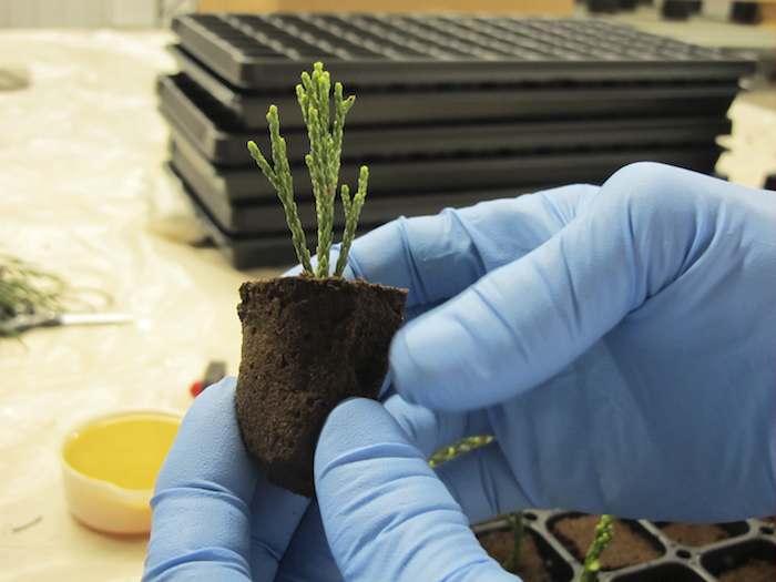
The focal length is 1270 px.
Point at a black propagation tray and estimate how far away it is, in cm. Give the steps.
Position in the image: (442, 49)
Edges: (181, 40), (753, 62)
Size in the image = sqrt((753 - 181)^2 + (62 - 40)^2) = 572 px
True size: about 49.0 cm
Distance from the camera = focal length * true size / size in the image = 1270 * 49.0 / 572 = 108.8 cm
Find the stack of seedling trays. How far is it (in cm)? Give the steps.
Position in the image: (434, 111)
Edges: (172, 129), (735, 93)
Size in the image = sqrt((735 - 172)^2 + (129 - 93)^2) = 564 px
True size: about 47.2 cm
Distance from the camera = focal length * true size / size in the image = 1270 * 47.2 / 564 = 106.3 cm
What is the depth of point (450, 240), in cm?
75.9
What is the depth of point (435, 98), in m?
1.013
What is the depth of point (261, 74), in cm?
94.8
